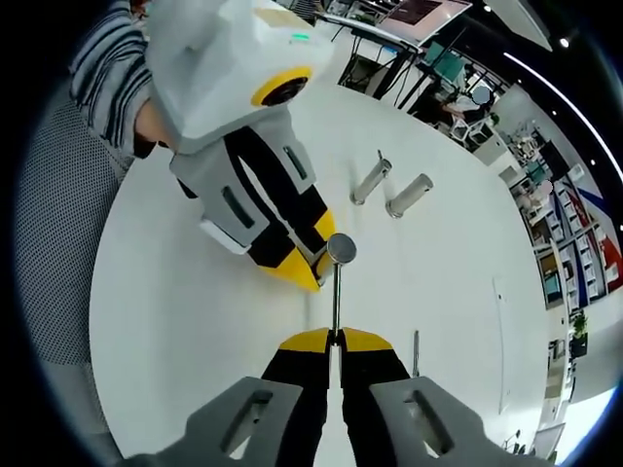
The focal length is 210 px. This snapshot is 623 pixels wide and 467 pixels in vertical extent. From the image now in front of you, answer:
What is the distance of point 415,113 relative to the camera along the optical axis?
5.832ft

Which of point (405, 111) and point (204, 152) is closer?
point (204, 152)

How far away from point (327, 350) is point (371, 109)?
0.442 m

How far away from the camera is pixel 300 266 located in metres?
0.131

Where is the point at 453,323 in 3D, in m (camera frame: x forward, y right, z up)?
(0.210, 0.166, -0.110)

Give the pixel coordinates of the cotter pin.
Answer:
(336, 297)

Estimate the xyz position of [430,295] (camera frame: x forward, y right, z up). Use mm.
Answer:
(214, 127, -68)

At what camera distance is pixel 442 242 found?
0.858 ft

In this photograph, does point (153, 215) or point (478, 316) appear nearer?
point (153, 215)

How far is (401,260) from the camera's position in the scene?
219mm

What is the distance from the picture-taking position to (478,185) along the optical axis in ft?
1.439

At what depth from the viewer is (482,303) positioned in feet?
0.814

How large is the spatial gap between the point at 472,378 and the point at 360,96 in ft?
1.895

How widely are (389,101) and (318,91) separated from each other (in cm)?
172.9

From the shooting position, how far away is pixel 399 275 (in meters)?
0.209

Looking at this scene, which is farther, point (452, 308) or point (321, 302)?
point (452, 308)

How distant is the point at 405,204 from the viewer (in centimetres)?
22.4

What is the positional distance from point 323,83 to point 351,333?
1.534 feet
